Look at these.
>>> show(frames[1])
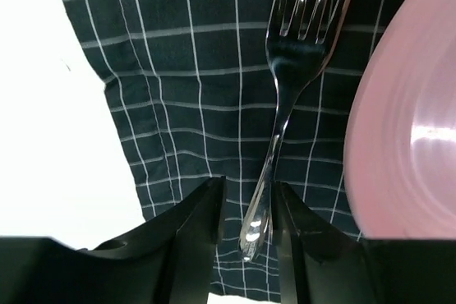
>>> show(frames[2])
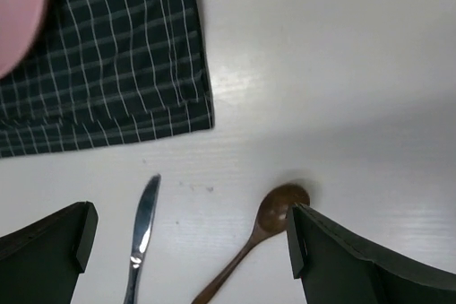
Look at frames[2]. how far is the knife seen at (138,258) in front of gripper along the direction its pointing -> For the fingertips to be even with the knife seen at (138,258), the arm must advance 7.0 centimeters.
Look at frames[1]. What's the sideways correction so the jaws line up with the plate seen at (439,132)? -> Taken left-right from the claw, the plate seen at (439,132) is located 7.9 centimeters right.
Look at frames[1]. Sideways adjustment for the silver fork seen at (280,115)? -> With respect to the gripper tips, the lateral displacement of the silver fork seen at (280,115) is 1.5 centimeters right.
